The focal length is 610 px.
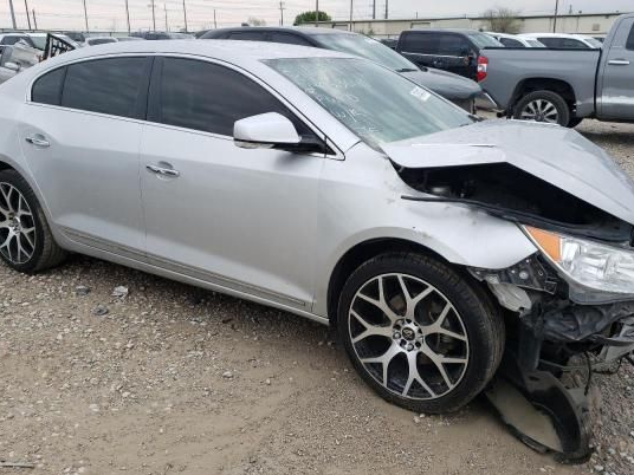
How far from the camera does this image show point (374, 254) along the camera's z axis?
2905 mm

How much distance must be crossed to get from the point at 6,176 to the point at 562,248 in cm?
370

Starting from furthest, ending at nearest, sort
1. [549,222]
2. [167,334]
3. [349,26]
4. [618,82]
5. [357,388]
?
[349,26]
[618,82]
[167,334]
[357,388]
[549,222]

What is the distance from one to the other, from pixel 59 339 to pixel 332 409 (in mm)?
1761

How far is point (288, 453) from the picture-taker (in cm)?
266

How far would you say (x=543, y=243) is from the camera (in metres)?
2.45

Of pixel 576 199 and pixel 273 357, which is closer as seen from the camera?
pixel 576 199

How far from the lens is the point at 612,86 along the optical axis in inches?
373

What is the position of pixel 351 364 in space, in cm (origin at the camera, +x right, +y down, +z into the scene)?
(18, 66, 315)

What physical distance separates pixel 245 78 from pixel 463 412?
2.05m

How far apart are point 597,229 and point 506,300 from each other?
523 mm

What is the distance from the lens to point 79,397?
10.0 ft

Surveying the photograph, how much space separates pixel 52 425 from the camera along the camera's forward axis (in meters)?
2.83

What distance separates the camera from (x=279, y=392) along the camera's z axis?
3.10m

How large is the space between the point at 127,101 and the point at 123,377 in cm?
166

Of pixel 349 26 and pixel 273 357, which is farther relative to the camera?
pixel 349 26

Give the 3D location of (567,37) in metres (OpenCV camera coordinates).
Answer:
(7.16, -5.74, 17.44)

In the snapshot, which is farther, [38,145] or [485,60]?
[485,60]

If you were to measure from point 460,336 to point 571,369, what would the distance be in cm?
50

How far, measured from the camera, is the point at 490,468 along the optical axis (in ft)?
8.42

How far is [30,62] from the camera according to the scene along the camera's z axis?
41.9 ft

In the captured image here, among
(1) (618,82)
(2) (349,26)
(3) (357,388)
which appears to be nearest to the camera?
(3) (357,388)

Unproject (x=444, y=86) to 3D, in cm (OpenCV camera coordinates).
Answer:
(175, -207, 837)
